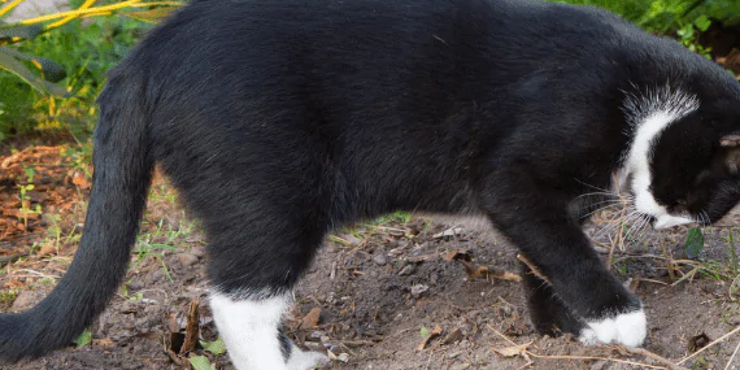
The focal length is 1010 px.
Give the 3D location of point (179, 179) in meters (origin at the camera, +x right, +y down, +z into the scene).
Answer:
(-0.45, -0.01, 2.47)

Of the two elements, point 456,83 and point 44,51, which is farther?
point 44,51

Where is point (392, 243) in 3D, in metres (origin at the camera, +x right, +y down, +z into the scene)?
(0.08, 0.19, 3.36)

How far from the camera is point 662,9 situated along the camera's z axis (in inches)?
170

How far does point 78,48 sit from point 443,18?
8.17 feet

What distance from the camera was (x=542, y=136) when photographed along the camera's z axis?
2.42 m

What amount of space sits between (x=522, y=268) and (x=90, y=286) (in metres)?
1.10

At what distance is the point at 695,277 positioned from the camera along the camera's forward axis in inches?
111

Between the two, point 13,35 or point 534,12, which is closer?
point 534,12

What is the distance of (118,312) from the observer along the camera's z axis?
2992 mm

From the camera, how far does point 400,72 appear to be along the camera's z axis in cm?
245

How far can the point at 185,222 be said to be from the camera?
3438mm

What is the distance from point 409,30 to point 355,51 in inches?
5.7

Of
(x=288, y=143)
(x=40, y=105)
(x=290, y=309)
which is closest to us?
(x=288, y=143)

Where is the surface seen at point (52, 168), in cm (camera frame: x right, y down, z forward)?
(-116, -6, 385)

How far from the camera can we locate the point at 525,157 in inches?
96.1

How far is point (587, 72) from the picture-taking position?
2451 mm

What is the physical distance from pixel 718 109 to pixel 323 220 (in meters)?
1.03

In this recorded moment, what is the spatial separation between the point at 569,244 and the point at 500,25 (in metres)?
0.58

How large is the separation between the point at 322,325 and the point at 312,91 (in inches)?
31.9

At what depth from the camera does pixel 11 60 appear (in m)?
2.91

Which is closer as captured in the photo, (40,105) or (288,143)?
(288,143)

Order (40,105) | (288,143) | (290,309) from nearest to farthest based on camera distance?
(288,143) < (290,309) < (40,105)
